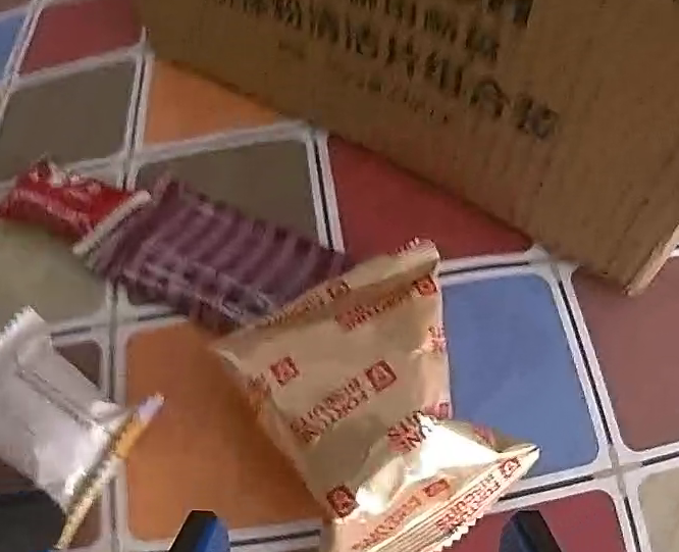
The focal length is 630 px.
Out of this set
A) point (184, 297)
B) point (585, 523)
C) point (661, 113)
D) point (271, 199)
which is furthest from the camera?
point (271, 199)

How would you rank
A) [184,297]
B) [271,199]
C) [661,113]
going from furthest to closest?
1. [271,199]
2. [184,297]
3. [661,113]

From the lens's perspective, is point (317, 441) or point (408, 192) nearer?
point (317, 441)

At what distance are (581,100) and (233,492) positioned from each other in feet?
0.464

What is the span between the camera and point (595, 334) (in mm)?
192

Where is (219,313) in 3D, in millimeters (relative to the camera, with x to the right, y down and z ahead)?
(-36, 11, 188)

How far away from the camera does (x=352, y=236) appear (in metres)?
0.214

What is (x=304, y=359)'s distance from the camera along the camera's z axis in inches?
5.92

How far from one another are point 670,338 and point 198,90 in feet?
0.689

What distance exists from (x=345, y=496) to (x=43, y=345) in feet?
0.327

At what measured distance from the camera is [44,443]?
5.78 inches

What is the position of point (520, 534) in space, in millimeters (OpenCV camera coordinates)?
(31, 43, 98)

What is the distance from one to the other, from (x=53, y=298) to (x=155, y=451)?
0.070 meters

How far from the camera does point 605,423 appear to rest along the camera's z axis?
0.574 ft

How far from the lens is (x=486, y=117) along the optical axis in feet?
0.589

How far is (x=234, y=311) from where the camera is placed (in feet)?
0.617

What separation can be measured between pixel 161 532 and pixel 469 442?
0.089 meters

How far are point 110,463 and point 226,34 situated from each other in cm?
15.9

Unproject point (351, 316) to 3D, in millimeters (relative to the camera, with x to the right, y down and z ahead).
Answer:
(3, 10, 156)

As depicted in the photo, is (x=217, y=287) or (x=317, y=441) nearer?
(x=317, y=441)

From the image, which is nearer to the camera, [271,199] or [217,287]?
[217,287]

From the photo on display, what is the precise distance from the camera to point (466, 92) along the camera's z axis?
0.579ft

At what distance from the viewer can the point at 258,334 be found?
16.3 cm
